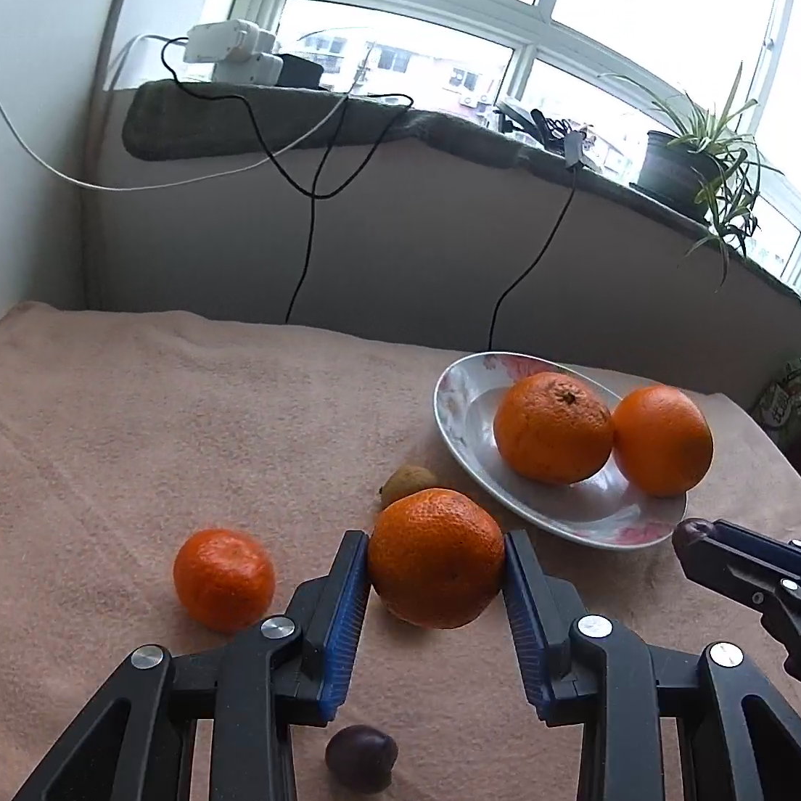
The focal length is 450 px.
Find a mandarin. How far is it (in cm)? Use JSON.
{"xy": [436, 559], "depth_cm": 10.0}
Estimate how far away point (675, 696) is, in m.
0.06
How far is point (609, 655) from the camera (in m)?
0.07
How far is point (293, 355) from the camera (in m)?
0.30
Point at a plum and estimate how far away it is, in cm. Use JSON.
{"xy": [362, 759], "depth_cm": 11.1}
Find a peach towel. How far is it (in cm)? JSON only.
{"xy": [83, 418], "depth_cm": 20.2}
